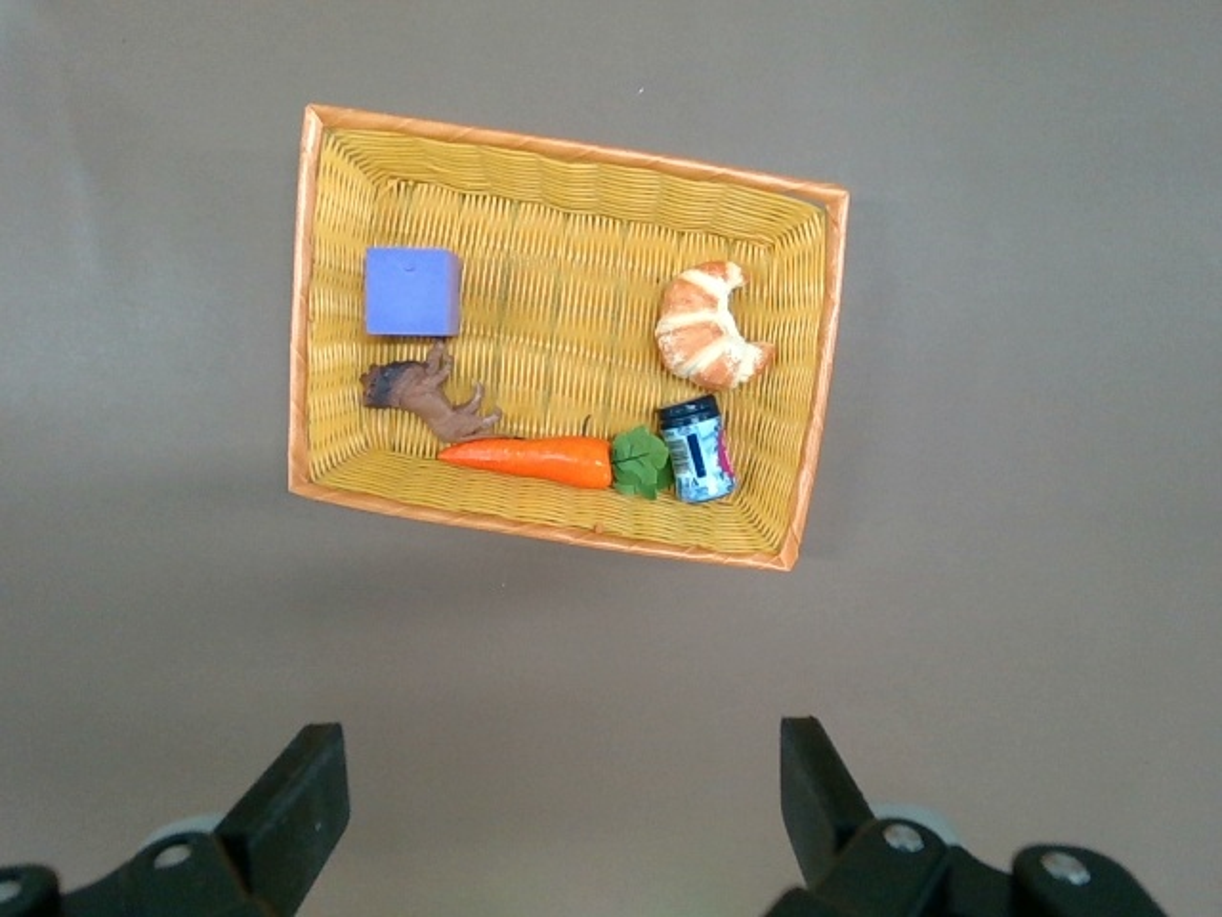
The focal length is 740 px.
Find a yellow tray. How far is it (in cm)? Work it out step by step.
Pixel: (569, 234)
Opposite edges: (294, 301), (829, 380)
Size in pixels = sqrt((829 - 294)^2 + (380 - 301)^2) = 541 px
True size: about 39.3 cm
Distance from the camera = focal length * true size / size in pixels = 740 * 39.3 / 541 = 53.8 cm
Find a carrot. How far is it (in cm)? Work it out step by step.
Pixel: (566, 459)
Opposite edges: (449, 462), (610, 462)
Size in pixels = 610 - 449 = 161 px
True size: about 13.2 cm
Distance from the camera = focal length * true size / size in pixels = 740 * 13.2 / 161 = 60.7 cm
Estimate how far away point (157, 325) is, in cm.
60.2
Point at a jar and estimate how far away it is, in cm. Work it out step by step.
Pixel: (694, 434)
Opposite edges: (685, 403), (710, 499)
Size in pixels = sqrt((710 - 685)^2 + (499 - 403)^2) = 99 px
True size: about 7.7 cm
Distance from the camera = focal length * true size / size in pixels = 740 * 7.7 / 99 = 57.6 cm
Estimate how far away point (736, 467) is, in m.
0.608
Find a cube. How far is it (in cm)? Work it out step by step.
Pixel: (413, 285)
Opposite edges: (365, 291), (459, 291)
Size in pixels = 459 - 365 = 94 px
True size: about 6.7 cm
Distance from the camera = focal length * true size / size in pixels = 740 * 6.7 / 94 = 52.7 cm
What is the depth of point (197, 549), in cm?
62.0
